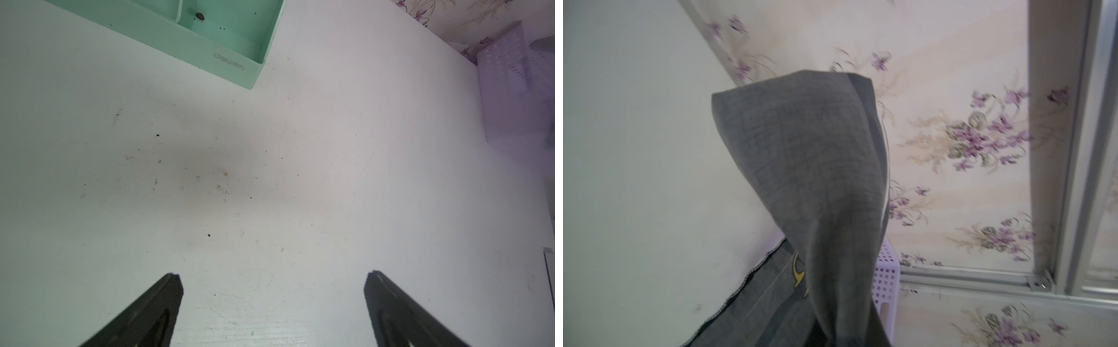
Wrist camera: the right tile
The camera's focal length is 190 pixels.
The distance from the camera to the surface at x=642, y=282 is 179 mm.
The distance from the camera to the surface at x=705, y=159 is 242 mm.
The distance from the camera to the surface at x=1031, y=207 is 305 mm.
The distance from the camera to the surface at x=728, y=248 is 249 mm.
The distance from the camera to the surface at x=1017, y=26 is 196 mm.
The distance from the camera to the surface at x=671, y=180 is 209 mm.
